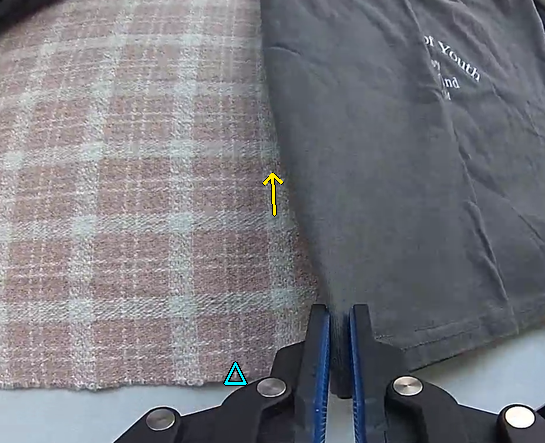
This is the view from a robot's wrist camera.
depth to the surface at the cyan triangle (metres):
0.168
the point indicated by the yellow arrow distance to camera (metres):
0.204
